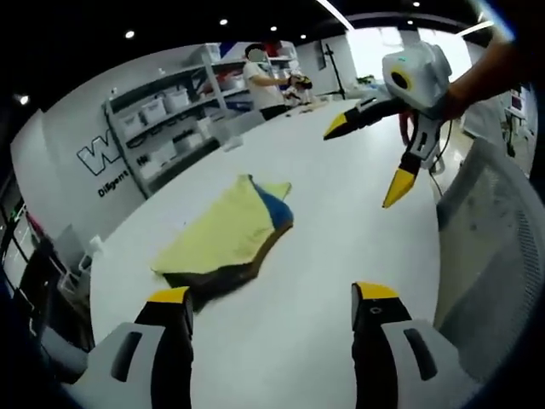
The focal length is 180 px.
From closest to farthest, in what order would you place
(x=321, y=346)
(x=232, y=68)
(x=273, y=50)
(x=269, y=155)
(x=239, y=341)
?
1. (x=321, y=346)
2. (x=239, y=341)
3. (x=269, y=155)
4. (x=232, y=68)
5. (x=273, y=50)

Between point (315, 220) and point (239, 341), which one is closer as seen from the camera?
point (239, 341)

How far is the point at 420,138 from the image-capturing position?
0.485 ft

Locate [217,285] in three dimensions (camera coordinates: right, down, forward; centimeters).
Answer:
(-9.6, 13.3, 26.5)

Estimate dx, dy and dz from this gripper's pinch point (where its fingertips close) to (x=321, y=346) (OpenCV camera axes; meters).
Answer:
(0.056, 0.116, 0.034)

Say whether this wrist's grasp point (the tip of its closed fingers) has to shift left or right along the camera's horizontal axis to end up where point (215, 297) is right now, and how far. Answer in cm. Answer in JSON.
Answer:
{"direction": "left", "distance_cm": 9.8}

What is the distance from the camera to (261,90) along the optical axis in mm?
1553

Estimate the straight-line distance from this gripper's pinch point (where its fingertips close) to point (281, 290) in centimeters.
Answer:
13.9

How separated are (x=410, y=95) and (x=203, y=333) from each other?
16.40 inches

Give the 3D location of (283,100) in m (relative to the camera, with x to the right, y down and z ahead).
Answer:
(0.083, -1.094, 1.689)

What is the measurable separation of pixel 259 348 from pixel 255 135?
119.3 centimetres

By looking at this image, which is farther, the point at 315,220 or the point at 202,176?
the point at 202,176

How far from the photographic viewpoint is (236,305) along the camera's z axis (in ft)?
0.778

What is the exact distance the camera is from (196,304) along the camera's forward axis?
251 millimetres

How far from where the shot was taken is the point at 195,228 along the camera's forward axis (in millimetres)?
429

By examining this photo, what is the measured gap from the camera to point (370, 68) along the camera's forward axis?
3.607 metres

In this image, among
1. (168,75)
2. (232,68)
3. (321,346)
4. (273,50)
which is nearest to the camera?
(321,346)

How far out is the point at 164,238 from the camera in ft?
1.480

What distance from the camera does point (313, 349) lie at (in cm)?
15.7

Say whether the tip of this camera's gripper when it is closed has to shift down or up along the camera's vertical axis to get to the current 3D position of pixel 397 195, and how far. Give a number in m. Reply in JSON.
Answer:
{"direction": "up", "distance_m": 0.059}

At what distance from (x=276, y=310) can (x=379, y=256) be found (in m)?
0.167

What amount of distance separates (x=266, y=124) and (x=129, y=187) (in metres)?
2.047

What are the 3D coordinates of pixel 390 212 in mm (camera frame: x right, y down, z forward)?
(210, 16, 286)

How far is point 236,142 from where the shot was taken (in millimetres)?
1037

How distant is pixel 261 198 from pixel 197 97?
9.967ft

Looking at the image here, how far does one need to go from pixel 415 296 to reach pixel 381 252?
0.299 ft

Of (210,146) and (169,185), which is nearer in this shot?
(169,185)
